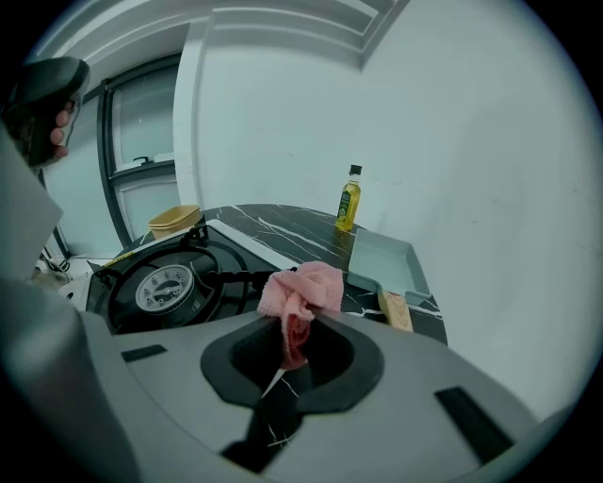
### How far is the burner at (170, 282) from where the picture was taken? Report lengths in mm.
From the look of it, the burner at (170, 282) is 126 millimetres from the camera.

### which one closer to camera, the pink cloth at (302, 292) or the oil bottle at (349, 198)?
The nearer to the camera, of the pink cloth at (302, 292) and the oil bottle at (349, 198), is the pink cloth.

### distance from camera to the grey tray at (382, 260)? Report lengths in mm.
The grey tray at (382, 260) is at a depth of 331 millimetres.

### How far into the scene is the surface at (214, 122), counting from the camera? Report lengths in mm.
The photo places the surface at (214, 122) at a depth of 568 millimetres.

